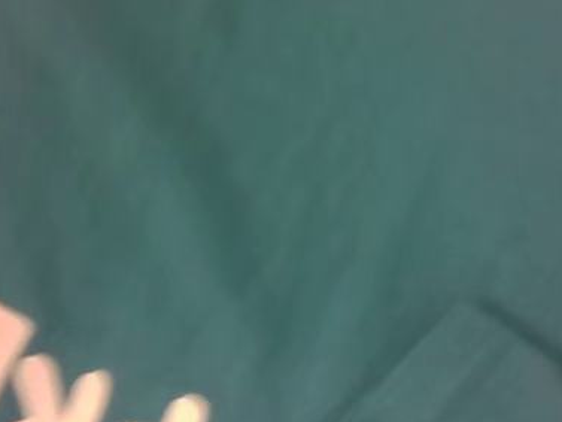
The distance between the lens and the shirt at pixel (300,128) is 340 mm.
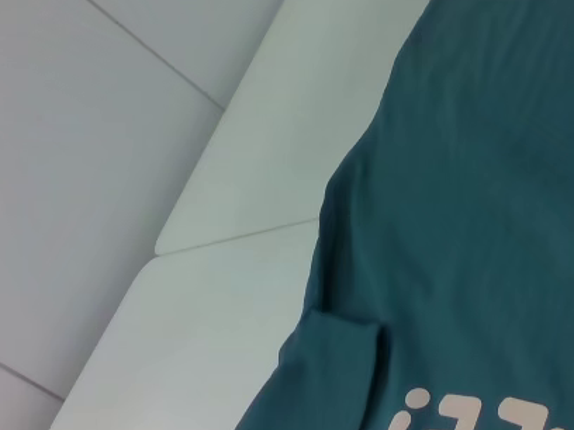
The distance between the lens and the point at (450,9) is 711 mm.
